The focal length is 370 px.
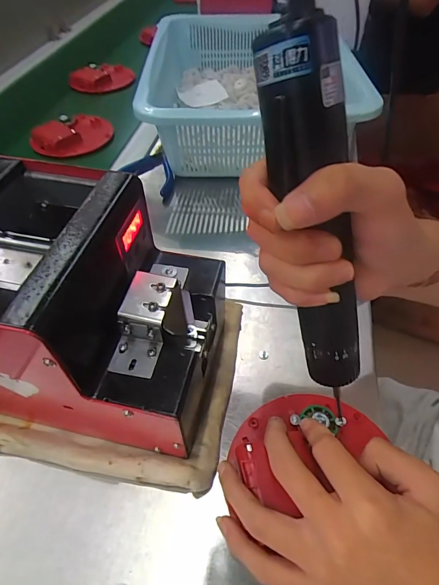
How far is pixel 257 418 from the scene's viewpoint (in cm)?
28.3

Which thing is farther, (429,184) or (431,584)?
(429,184)

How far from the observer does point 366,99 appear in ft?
1.323

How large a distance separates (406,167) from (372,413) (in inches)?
39.93

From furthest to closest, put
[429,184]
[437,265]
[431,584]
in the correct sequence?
1. [429,184]
2. [437,265]
3. [431,584]

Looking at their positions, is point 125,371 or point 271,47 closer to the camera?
point 271,47

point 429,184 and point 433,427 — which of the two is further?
point 429,184

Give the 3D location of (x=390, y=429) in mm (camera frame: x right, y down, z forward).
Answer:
(189, 152, 406)

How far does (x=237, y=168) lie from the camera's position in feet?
1.557

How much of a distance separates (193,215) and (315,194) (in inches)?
14.43

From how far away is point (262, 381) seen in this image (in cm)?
34.2

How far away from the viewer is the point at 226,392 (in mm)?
291

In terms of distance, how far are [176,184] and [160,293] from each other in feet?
0.991

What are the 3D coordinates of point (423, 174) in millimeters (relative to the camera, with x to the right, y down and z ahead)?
(655, -379, 1175)

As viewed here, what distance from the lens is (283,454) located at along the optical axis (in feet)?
0.740

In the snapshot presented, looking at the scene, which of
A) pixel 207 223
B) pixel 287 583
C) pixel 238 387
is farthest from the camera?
pixel 207 223

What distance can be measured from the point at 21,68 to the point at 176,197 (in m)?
0.665

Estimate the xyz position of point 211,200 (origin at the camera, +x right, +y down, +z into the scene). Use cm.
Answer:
(-1.1, -12.7, 50.5)

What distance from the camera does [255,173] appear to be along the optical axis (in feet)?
0.631

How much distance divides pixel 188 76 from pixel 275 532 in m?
0.671

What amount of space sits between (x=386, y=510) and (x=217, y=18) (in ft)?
2.328

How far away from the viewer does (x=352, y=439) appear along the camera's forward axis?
27.3 cm

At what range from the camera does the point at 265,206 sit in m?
0.177
